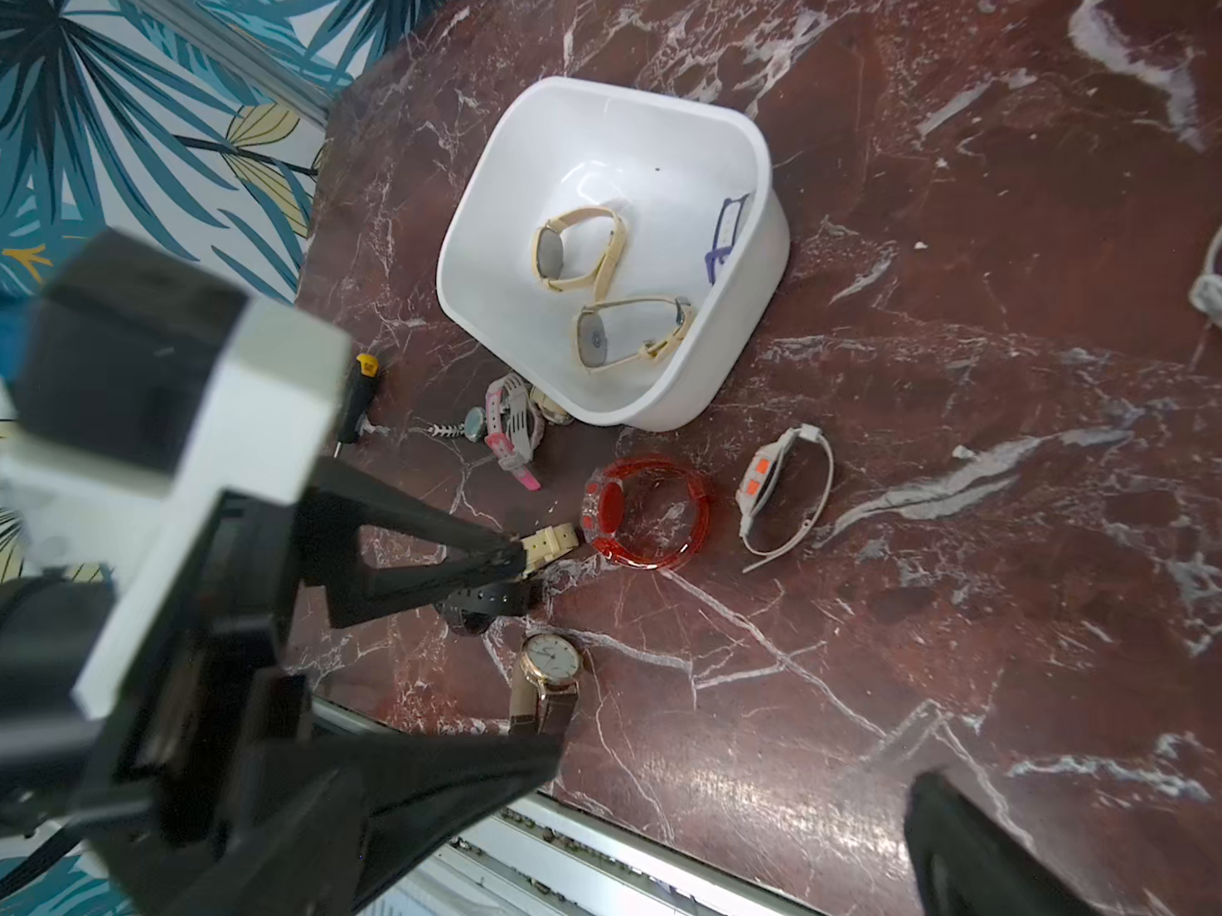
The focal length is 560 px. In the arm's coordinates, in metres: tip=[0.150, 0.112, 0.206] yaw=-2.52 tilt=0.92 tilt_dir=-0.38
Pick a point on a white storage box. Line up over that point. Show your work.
White storage box: at (651, 156)
Spot straight below the gripper: (883, 709)
Offset right in the picture ~ -0.107 m
Offset up in the picture ~ 0.326 m
Picture right, in the arm's axes = (cos(yaw), sin(yaw)) = (cos(-2.52), sin(-2.52)) = (-0.813, -0.582)
Picture up, in the arm's axes = (-sin(yaw), cos(yaw)) = (0.582, -0.813)
Move = offset right * picture right + offset up * picture up = -0.107 * (-0.813, -0.582) + 0.326 * (0.582, -0.813) = (0.277, -0.203) m
New position = tip + move = (0.150, 0.112) + (0.277, -0.203) = (0.427, -0.091) m
Length of the move = sqrt(0.277**2 + (-0.203)**2) = 0.343 m
Lined up before moving (within 0.02 m)? 0.343 >= 0.02, so no
